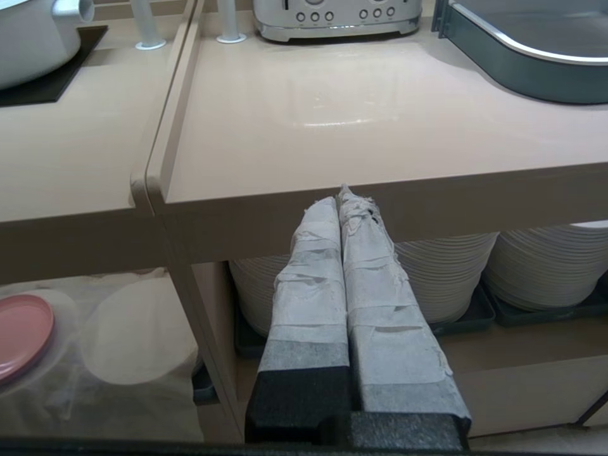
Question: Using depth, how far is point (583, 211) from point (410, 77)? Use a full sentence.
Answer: The direct distance between point (583, 211) and point (410, 77) works out to 30.4 cm.

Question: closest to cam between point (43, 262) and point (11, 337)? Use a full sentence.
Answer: Of the two, point (43, 262) and point (11, 337), the one nearest the camera is point (43, 262).

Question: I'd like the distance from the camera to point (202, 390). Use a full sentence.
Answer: The camera is separated from point (202, 390) by 74.4 cm.

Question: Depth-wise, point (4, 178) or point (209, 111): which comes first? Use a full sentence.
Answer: When point (4, 178) and point (209, 111) are compared by distance to the camera, the closer is point (4, 178).

